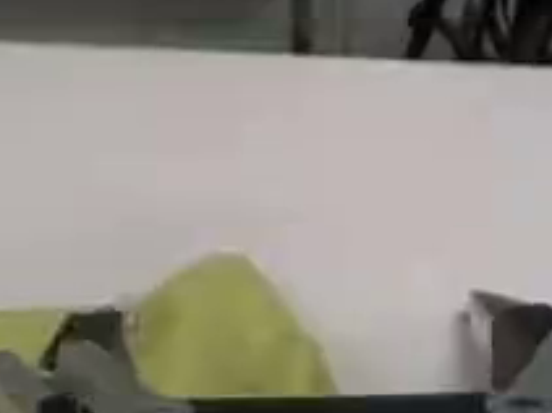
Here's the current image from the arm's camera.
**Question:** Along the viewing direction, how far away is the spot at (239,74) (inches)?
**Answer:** Somewhere near 13.8 in.

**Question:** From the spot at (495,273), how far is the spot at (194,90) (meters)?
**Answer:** 0.148 m

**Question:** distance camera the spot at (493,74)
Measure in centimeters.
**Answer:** 34.6 cm from the camera.

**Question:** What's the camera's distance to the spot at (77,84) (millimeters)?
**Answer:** The depth is 342 mm.

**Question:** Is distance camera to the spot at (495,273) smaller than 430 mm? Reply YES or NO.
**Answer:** YES

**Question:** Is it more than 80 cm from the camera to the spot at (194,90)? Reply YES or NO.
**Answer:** NO

